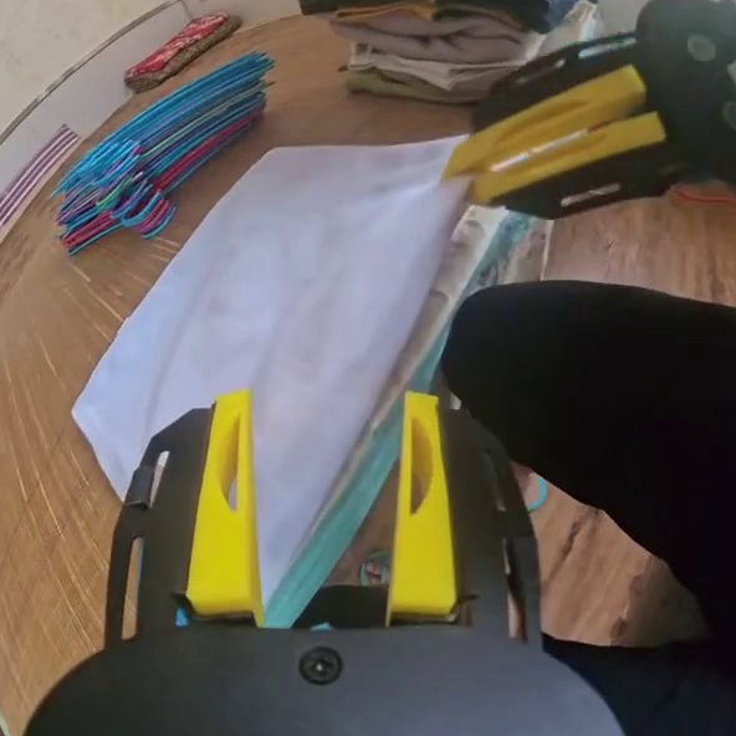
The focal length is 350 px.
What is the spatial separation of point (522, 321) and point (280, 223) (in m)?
0.256

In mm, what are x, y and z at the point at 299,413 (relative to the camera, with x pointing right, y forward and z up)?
(-49, 247, -32)

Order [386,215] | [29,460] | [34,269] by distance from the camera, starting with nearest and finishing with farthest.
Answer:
[386,215]
[29,460]
[34,269]

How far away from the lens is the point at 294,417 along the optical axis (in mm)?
246

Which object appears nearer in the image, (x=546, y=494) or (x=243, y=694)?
(x=243, y=694)

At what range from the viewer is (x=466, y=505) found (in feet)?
0.260

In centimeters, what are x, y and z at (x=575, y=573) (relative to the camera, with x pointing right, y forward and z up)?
(48.9, 64.8, -46.0)

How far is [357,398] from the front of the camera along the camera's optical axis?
0.783 ft

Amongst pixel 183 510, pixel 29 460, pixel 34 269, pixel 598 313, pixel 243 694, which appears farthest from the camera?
pixel 34 269

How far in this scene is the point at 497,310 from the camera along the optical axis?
0.899 ft

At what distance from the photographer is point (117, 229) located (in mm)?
559

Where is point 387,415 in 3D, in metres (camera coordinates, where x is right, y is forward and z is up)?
(0.014, 0.248, -0.034)

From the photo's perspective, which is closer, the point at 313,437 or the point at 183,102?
the point at 313,437

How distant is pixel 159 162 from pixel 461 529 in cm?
67.0

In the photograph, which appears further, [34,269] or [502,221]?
[34,269]

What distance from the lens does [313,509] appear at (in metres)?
0.214

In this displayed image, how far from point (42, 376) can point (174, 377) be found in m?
0.400

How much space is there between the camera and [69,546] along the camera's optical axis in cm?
28.6

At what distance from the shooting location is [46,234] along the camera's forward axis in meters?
0.788

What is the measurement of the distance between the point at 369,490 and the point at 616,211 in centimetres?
130.6

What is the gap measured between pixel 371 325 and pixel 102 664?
0.247 m

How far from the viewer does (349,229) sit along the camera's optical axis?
0.320m

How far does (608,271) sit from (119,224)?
1.259 metres
